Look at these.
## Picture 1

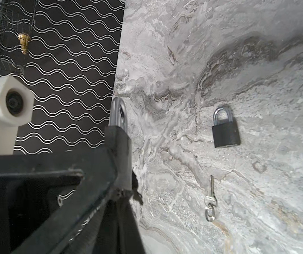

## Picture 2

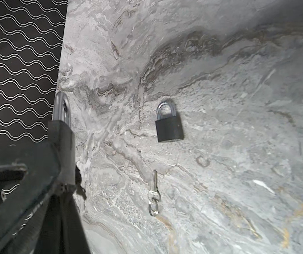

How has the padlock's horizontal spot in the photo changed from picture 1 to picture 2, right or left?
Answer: left
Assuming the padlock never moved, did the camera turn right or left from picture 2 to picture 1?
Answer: left
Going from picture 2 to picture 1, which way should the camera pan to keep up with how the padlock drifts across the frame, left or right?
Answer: right
